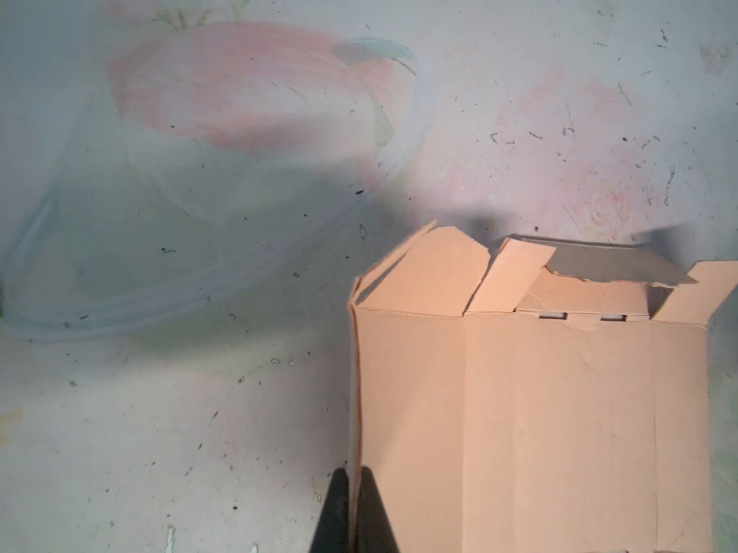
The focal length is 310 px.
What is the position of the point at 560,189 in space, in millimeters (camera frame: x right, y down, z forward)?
(131, -54, 227)

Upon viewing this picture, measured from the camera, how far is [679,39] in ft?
0.862

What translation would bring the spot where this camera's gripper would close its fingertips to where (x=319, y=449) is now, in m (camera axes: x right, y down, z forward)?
(-0.023, 0.037, 0.084)

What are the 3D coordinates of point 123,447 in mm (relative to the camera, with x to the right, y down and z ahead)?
(-133, 87, 154)

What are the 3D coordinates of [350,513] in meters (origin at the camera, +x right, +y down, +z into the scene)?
(-0.004, 0.051, 0.067)

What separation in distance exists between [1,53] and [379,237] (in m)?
0.230

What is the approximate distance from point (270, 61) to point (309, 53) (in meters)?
0.025

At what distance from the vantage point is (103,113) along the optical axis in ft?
0.575

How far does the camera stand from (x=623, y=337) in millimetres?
214

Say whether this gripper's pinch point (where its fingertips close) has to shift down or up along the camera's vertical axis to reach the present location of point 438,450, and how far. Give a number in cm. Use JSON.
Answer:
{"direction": "down", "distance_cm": 3.5}

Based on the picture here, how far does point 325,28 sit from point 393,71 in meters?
0.049

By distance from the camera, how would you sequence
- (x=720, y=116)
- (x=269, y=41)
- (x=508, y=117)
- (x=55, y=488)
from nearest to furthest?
(x=55, y=488)
(x=269, y=41)
(x=508, y=117)
(x=720, y=116)

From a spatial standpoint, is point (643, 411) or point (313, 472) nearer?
point (313, 472)

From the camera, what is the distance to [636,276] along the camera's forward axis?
202 mm

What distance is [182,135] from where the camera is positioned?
0.597ft

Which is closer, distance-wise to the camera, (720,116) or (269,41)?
(269,41)

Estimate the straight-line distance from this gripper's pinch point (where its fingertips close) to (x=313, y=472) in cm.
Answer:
9.8

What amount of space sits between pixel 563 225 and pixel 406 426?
0.542 feet

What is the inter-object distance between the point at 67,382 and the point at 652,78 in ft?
1.395

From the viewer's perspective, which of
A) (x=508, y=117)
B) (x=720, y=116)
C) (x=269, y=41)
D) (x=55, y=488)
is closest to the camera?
(x=55, y=488)

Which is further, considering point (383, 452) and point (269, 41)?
point (269, 41)

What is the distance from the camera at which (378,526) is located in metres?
0.063

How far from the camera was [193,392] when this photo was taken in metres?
0.165

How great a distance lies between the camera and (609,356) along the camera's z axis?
0.209 metres

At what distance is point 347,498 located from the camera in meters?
0.072

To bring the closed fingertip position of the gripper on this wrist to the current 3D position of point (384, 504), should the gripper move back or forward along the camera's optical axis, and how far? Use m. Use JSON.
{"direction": "forward", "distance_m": 0.073}

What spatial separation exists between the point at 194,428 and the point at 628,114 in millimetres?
350
